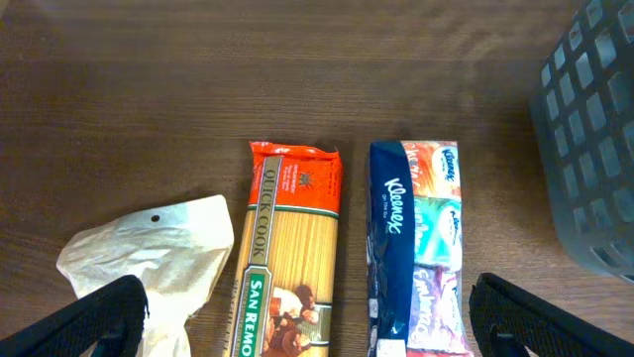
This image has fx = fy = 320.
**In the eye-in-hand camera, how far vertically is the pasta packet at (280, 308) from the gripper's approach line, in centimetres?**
down by 13.2 cm

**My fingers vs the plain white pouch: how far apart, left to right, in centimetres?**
left by 13.5 cm

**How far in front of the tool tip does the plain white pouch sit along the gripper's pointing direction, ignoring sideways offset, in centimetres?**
16.2 cm

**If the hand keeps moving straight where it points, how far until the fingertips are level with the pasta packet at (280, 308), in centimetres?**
11.3 cm

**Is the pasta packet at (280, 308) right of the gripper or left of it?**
left

